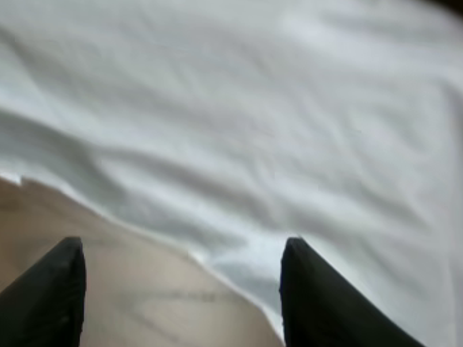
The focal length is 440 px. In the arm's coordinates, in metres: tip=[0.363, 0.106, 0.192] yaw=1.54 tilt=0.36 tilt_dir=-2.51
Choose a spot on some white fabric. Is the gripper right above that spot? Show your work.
White fabric: at (249, 113)
Going straight down, the gripper lands at: (255, 120)
Gap right in the picture ≈ -0.004 m
Gap up in the picture ≈ 0.005 m
Picture right, in the arm's axes = (cos(yaw), sin(yaw)) = (cos(1.54), sin(1.54)) = (0.031, 1.000)
Picture up, in the arm's axes = (-sin(yaw), cos(yaw)) = (-1.000, 0.031)
Move = gap right × picture right + gap up × picture up = -0.004 × (0.031, 1.000) + 0.005 × (-1.000, 0.031) = (-0.005, -0.004) m
New position = tip + move = (0.363, 0.106) + (-0.005, -0.004) = (0.358, 0.102) m
Distance to move = √((-0.005)² + (-0.004)²) = 0.006 m
Lined up (within 0.02 m)? 0.006 < 0.02, so yes
